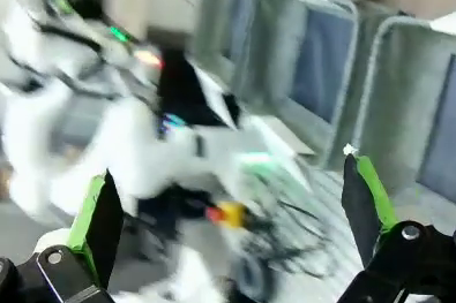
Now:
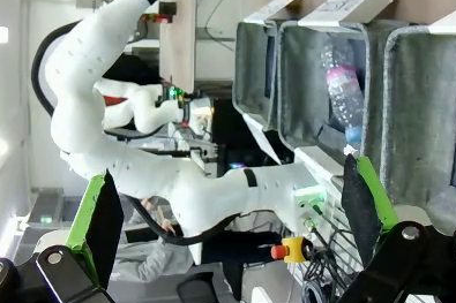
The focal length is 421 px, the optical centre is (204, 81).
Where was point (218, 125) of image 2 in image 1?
[167, 77]
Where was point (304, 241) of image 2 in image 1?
[243, 208]
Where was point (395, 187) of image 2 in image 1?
hidden
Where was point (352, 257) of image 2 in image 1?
[293, 230]
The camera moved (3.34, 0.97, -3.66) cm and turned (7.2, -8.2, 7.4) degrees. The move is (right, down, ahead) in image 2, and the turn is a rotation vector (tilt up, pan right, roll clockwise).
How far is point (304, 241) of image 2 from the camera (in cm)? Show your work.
Same point in image 1: (243, 208)
Lens distortion: too large to triangulate
Estimated depth ~ 96.2 cm
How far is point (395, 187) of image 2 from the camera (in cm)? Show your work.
Same point in image 1: hidden, so can't triangulate
Estimated depth ~ 41.1 cm
